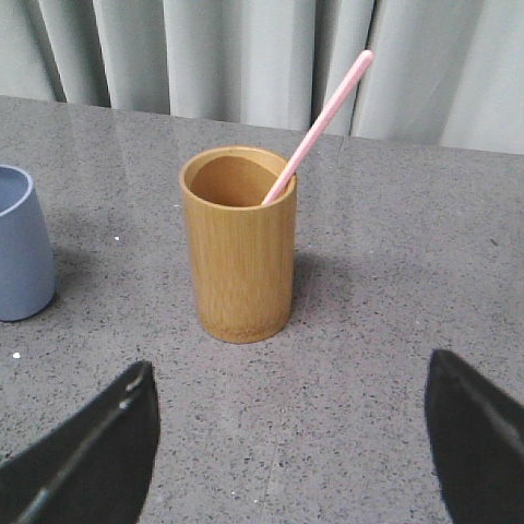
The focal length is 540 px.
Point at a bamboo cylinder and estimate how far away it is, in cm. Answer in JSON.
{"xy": [239, 239], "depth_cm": 34.4}
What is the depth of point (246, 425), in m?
0.36
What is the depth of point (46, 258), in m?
0.41
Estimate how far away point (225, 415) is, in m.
0.37
